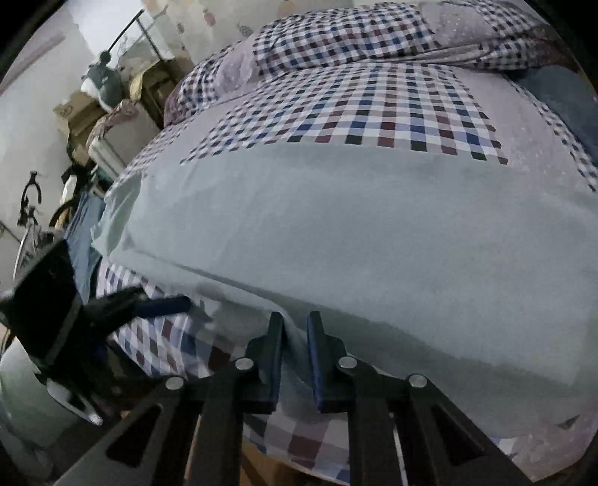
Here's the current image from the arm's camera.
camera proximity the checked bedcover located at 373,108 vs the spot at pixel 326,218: spot at pixel 326,218
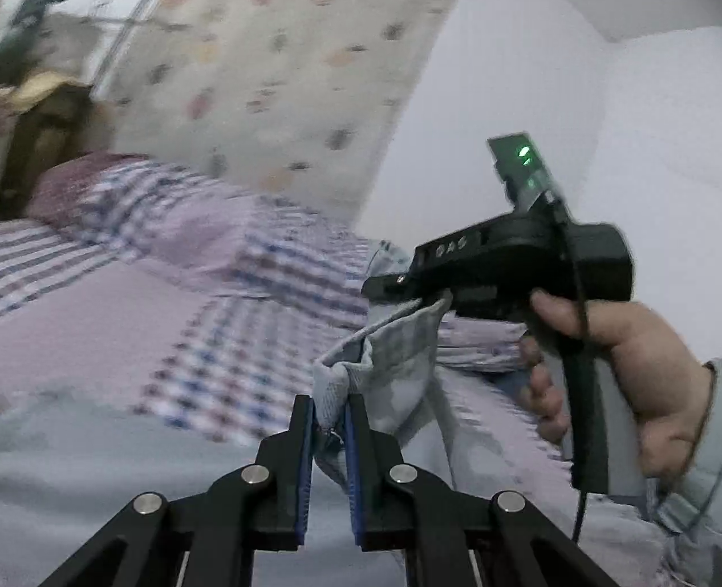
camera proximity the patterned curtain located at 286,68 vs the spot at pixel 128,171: spot at pixel 128,171
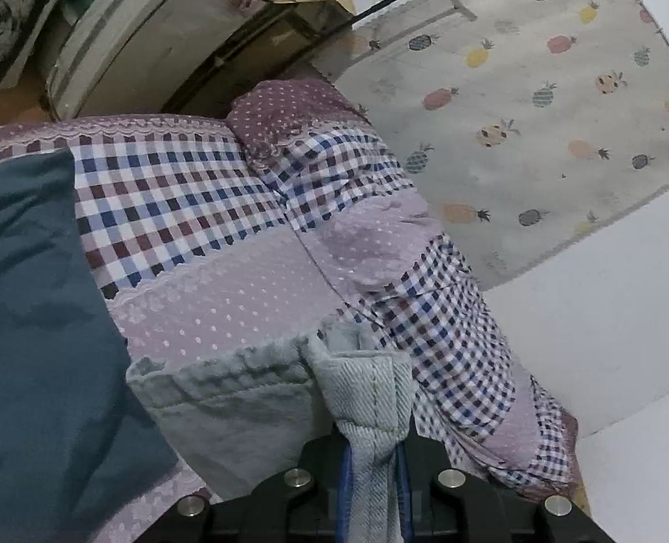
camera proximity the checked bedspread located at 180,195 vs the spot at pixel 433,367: checked bedspread located at 180,195
